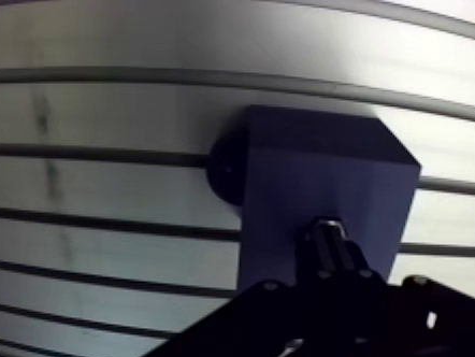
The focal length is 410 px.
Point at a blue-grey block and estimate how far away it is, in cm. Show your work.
Pixel: (331, 166)
Edge pixels: (245, 197), (410, 207)
Size in the image = sqrt((410 - 245)^2 + (207 - 197)^2) = 165 px
Real size: about 7.3 cm
Distance = focal length * real size / size in the image = 410 * 7.3 / 165 = 18.1 cm
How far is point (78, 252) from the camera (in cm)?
27.6
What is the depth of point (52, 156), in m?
0.243
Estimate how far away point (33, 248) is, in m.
0.276
